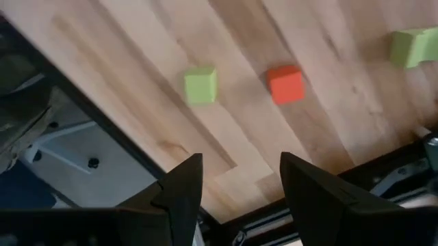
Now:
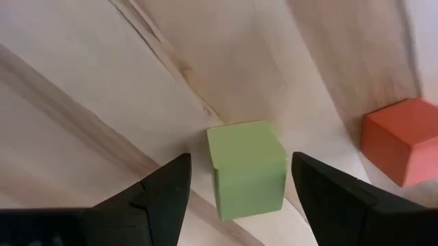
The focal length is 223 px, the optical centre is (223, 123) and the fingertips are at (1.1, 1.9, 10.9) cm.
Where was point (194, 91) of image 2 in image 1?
[183, 50]
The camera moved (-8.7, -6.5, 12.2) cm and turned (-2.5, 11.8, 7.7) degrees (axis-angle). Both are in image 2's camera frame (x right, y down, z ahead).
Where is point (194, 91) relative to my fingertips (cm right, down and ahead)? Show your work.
Match in image 1: (183, 50)
Lens distortion: small
Corrected for the turn = (183, 50) rotated by (2.5, -11.8, -7.7) degrees = (121, 44)
Disparity in x = 121 - 194 = -73 px
Pixels from centre = 121 - 223 = -102 px
Depth = (focal length · move right - pixels from centre · move ahead) / disparity = (223 · (-8.7) - (-102) · 12.2) / (-73) = (-1940.1 - (-1244.4)) / (-73) = -695.7 / (-73) = 9.5 cm
Right of the camera = (x - centre x) · depth / focal length = (194 - 223) · 9.5 / 223 = -1.2 cm
Down from the camera = (y - centre y) · depth / focal length = (91 - 123) · 9.5 / 223 = -1.4 cm
Offset = (right, down, depth) - fingertips = (-1.2, -1.4, 9.5) - (1.1, 1.9, 10.9) = (-2.3, -3.3, -1.4) cm
If I closed now, would that point be between the fingertips? no
